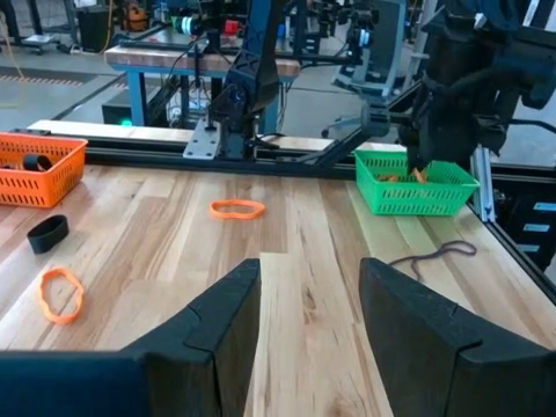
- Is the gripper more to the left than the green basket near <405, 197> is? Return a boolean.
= True
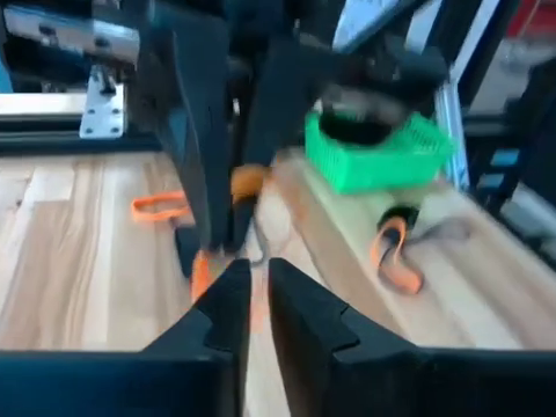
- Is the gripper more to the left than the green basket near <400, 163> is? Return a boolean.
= True
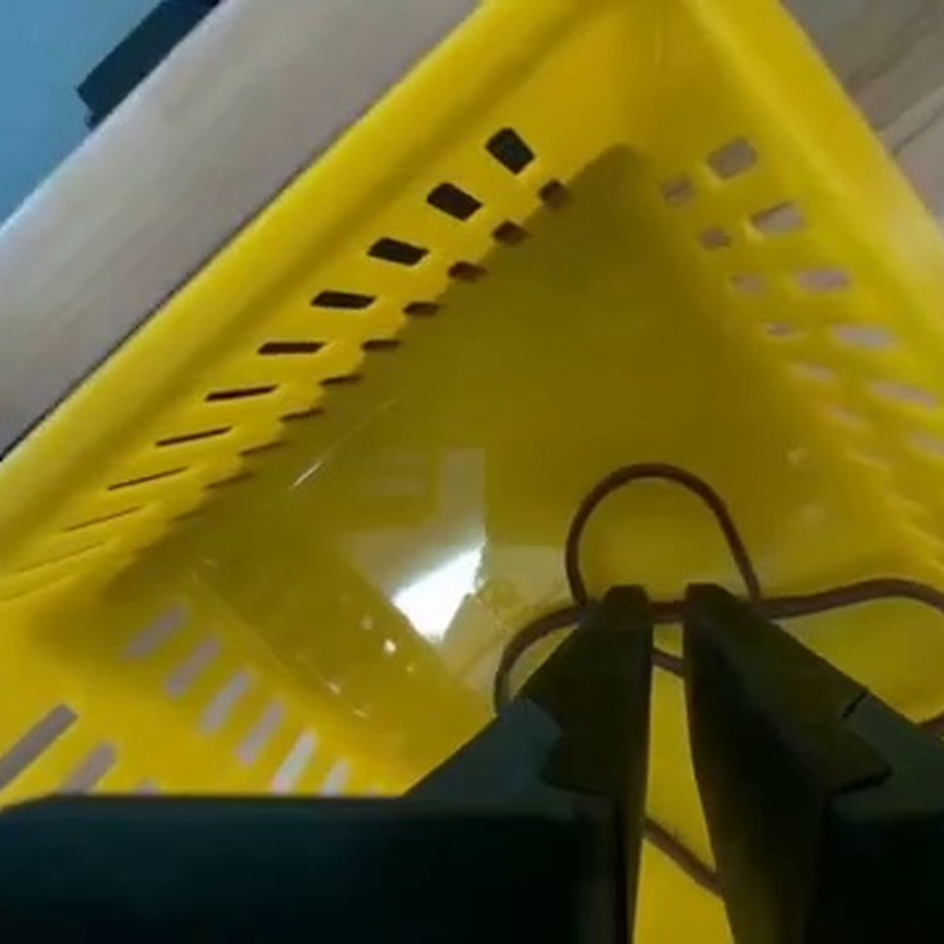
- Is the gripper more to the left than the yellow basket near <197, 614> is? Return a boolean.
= False
